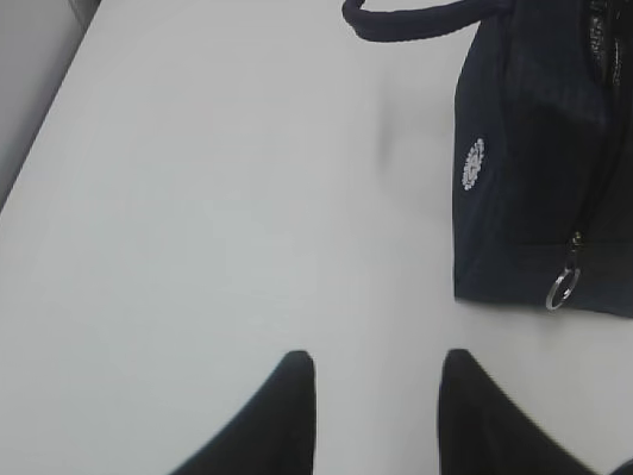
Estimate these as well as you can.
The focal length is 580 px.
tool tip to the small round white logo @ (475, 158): 30 centimeters.
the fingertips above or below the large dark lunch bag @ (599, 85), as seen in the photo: Below.
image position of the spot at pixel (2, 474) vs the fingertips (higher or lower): Lower.
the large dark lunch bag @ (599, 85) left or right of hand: Right.
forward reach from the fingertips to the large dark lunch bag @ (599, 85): 20 centimeters.
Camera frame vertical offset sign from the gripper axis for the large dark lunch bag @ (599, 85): Up.
